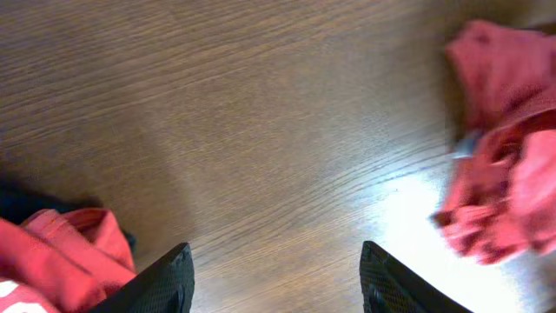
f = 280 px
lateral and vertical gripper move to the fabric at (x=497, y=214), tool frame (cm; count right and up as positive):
(25.6, -13.2)
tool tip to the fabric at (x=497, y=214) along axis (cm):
19.4
